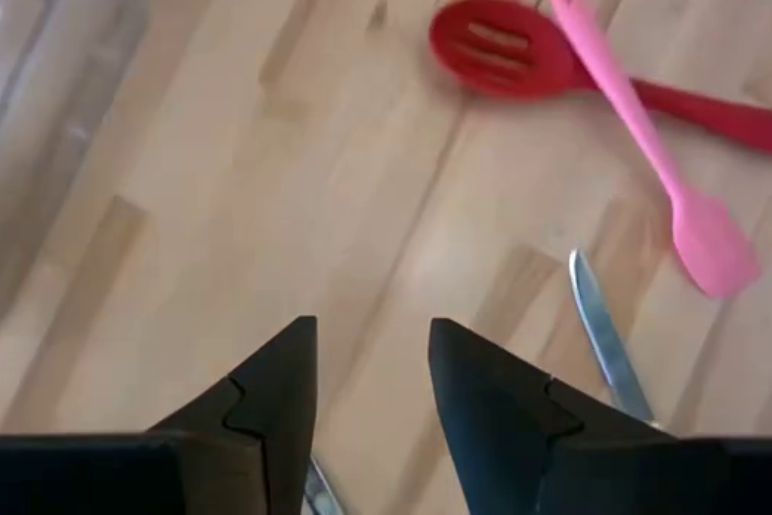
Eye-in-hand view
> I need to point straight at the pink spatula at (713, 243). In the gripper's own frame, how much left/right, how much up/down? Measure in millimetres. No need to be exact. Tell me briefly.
Go 212 millimeters right and 33 millimeters down.
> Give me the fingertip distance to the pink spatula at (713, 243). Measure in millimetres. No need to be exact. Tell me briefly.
I'd put it at 270 millimeters.
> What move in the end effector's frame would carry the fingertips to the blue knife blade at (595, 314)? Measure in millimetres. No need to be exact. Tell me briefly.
Go 143 millimeters right, 73 millimeters down and 153 millimeters forward.
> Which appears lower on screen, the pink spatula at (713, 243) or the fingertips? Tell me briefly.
In the 2D image, the fingertips appear lower than the pink spatula at (713, 243).
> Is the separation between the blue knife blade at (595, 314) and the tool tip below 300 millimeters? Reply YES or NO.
YES
